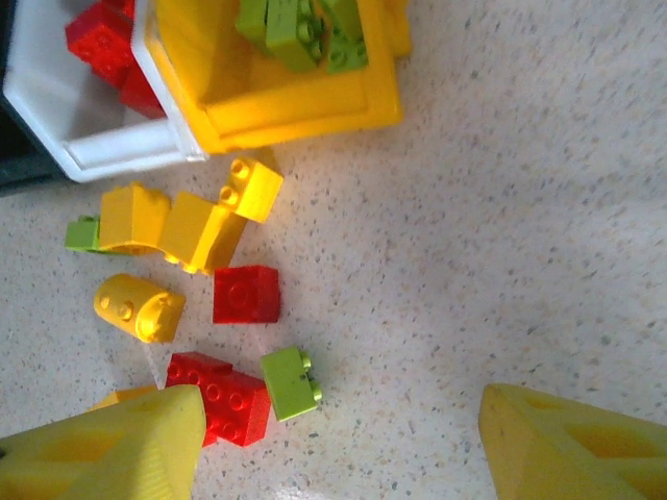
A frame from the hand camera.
Prompt: Across the image, toward the red studded square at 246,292, which way does the white bin at 96,138 need to go? Left or right? Answer in JSON.
Response: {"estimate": "right"}

Prompt: To reach the yellow container at 242,101, does the white bin at 96,138 need to go left or right, judging by the image? Answer in JSON.
Response: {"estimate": "right"}

Prompt: vertically in the picture, does the white bin at 96,138 go down or up to reach the red studded square? Answer in JSON.
Response: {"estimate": "down"}

Prompt: Is the width of the red studded square larger than 80 millimetres? Answer in JSON.
Response: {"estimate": false}

Prompt: In image coordinates, must the yellow container at 242,101 move up or down to reach the red studded square? Answer in JSON.
Response: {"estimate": "down"}

